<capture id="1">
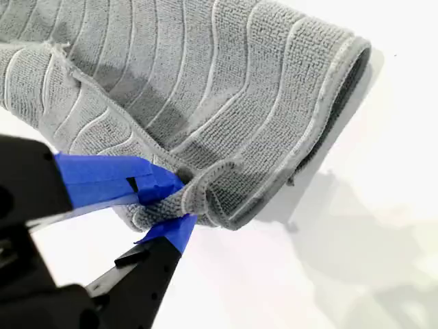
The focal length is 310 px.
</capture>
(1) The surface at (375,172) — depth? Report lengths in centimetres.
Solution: 15.8
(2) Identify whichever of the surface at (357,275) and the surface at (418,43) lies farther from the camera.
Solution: surface at (357,275)
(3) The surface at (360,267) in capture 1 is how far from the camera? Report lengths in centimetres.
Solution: 17.5
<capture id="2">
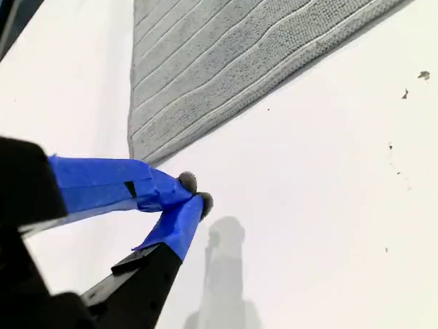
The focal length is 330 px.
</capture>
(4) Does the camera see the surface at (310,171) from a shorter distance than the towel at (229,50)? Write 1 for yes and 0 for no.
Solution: 1
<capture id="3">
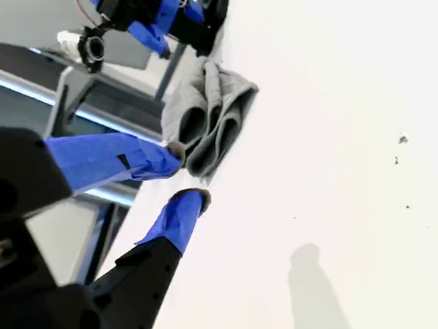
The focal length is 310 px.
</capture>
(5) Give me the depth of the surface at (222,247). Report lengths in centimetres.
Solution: 22.4
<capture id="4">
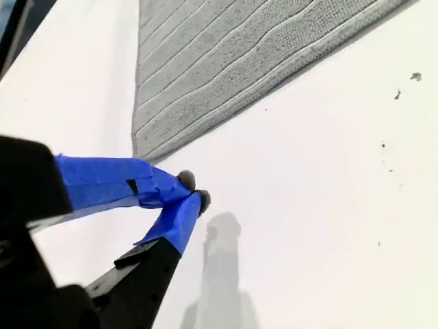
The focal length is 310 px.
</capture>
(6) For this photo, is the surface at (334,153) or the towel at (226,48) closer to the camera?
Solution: surface at (334,153)
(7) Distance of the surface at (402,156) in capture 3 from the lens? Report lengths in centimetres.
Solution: 12.2
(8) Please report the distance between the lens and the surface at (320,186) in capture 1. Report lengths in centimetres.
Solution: 17.7
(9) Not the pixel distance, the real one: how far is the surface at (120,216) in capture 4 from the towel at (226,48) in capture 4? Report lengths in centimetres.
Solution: 13.5
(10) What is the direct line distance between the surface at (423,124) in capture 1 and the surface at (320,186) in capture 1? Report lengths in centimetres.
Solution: 5.9
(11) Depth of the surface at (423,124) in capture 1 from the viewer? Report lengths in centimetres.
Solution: 14.1
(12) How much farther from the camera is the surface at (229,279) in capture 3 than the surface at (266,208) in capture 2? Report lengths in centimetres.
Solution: 5.9
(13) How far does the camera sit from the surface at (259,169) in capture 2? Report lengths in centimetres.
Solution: 15.1
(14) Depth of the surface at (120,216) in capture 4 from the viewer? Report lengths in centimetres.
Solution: 22.0
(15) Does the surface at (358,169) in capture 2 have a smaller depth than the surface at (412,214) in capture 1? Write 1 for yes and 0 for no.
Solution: 1
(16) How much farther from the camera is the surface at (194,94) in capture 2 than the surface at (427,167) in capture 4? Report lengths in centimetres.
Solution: 9.7
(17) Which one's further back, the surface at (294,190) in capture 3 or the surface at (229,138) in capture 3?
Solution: surface at (229,138) in capture 3
